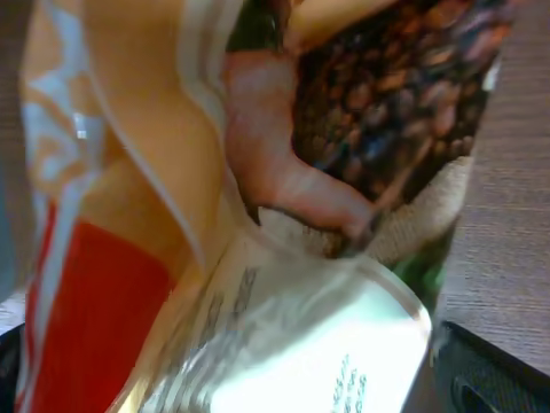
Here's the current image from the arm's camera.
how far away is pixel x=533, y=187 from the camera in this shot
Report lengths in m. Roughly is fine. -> 0.19 metres
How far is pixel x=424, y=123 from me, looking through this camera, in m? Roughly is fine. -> 0.07 metres
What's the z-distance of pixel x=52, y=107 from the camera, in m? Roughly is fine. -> 0.07 metres
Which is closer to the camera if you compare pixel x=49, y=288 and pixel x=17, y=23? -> Pixel x=49, y=288
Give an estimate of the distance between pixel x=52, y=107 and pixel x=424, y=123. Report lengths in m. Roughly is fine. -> 0.07 metres
